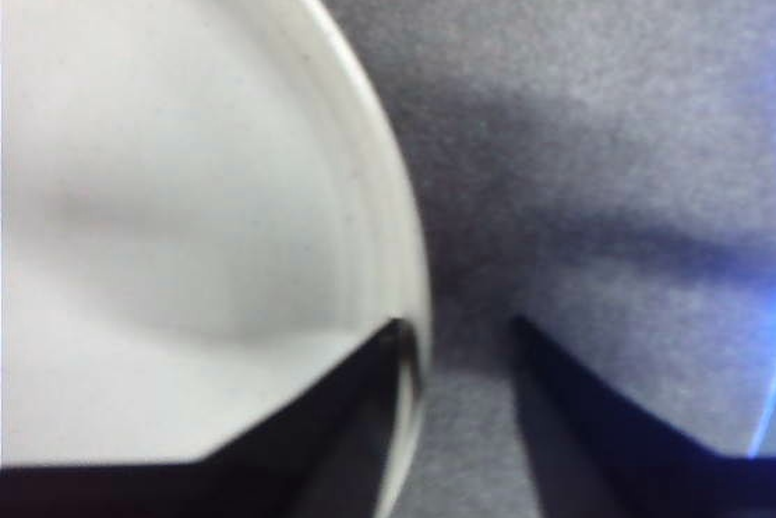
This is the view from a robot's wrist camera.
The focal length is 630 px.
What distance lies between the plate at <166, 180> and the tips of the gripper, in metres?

0.074 m

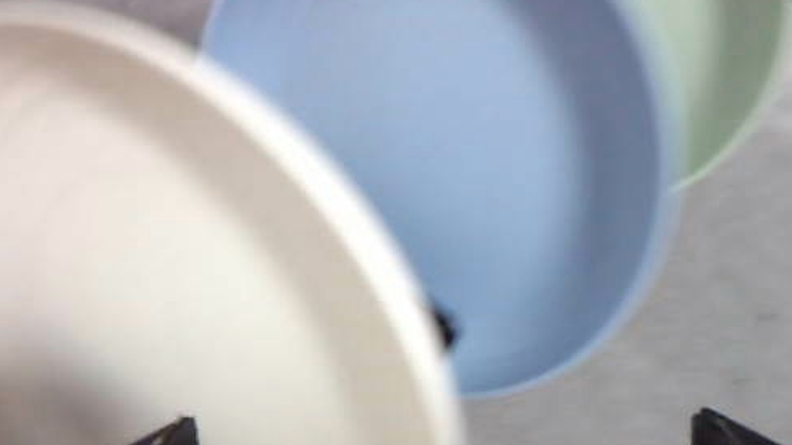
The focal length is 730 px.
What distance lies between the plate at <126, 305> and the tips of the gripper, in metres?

0.129 m

